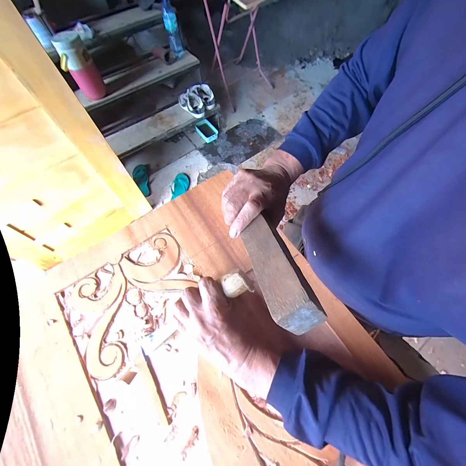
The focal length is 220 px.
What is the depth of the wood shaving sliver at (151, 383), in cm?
34.4
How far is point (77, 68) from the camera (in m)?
1.048
